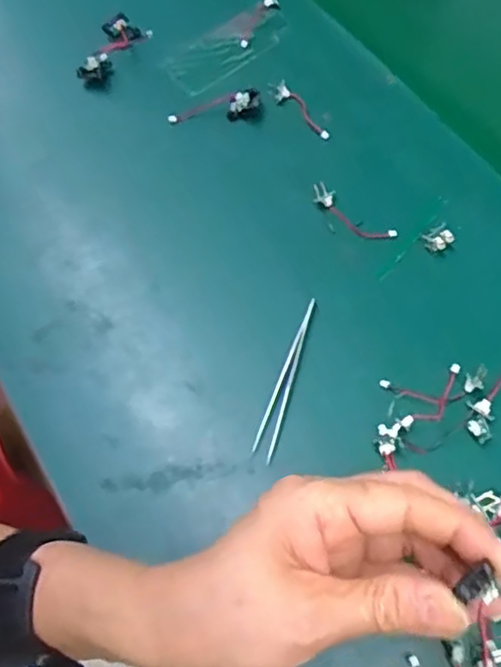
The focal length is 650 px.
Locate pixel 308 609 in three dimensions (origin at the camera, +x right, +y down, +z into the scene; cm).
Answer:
(2.1, 10.0, 23.1)

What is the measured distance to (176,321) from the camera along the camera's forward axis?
1.307 feet

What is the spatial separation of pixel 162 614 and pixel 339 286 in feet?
0.739

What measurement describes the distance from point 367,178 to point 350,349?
0.434ft

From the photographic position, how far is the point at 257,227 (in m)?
0.424

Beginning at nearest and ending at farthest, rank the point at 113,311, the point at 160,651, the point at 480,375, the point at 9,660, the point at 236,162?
the point at 160,651, the point at 9,660, the point at 480,375, the point at 113,311, the point at 236,162

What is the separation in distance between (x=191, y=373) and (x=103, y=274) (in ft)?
0.319

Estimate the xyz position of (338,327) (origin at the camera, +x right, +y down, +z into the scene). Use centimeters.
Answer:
(5.3, -0.3, 38.8)

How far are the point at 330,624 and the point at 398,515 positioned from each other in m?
0.048

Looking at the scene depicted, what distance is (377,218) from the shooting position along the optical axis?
1.399 feet

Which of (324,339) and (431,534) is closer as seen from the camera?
(431,534)

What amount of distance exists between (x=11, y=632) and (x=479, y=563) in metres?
0.197

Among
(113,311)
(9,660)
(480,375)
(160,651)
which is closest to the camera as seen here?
(160,651)

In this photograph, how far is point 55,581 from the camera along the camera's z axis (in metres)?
0.271

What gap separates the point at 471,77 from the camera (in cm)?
204.2

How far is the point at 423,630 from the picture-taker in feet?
0.765

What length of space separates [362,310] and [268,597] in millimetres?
203

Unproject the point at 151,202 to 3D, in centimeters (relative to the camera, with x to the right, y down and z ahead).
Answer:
(-6.8, -9.0, 45.0)

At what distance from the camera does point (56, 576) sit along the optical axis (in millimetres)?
273

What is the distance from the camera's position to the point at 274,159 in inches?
17.82

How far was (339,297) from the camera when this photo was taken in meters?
0.396

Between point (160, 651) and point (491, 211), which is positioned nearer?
point (160, 651)

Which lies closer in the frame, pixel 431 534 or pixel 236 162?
pixel 431 534
